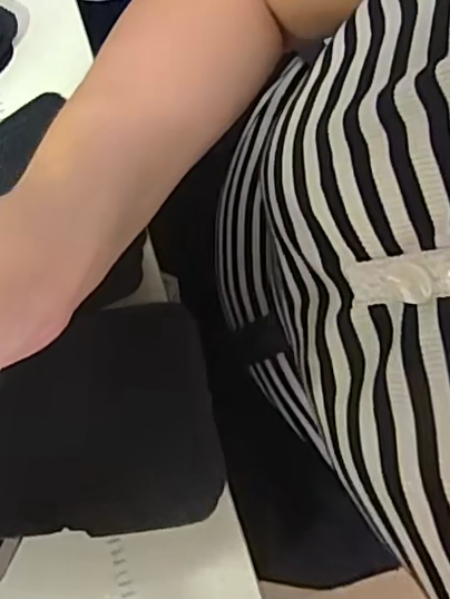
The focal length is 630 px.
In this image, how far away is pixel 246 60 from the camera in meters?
0.293

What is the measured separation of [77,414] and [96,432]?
0.042ft

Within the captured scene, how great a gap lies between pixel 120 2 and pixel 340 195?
0.438 meters

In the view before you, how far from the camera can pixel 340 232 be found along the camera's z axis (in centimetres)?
24.2

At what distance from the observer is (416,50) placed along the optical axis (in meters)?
0.204

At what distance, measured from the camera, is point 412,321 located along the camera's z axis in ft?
0.774

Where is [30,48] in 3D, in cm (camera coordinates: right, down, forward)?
(-11.8, -15.2, 34.9)

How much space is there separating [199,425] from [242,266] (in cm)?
13.7

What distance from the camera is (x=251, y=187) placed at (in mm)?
450

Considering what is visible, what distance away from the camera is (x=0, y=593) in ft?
1.141

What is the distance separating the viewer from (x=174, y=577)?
36.6 cm

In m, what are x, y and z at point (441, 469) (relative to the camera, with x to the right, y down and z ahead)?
(0.066, 0.049, 0.236)

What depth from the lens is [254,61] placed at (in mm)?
295

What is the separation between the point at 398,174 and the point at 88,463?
0.681 feet

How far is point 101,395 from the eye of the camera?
0.339 meters

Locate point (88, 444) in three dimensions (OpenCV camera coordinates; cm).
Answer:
(-7.0, 6.8, 33.4)

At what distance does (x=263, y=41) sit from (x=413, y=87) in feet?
0.386
